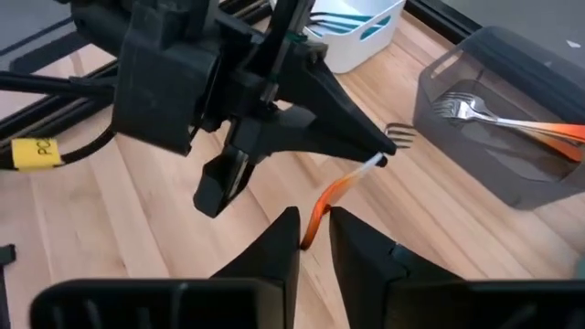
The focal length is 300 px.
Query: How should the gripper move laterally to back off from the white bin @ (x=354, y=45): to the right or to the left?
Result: Left
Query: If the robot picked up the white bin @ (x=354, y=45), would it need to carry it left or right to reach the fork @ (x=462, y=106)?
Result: Right
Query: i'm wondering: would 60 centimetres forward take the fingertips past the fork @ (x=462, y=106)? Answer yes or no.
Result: Yes
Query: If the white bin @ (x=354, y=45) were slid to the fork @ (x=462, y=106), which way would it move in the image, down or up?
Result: Down
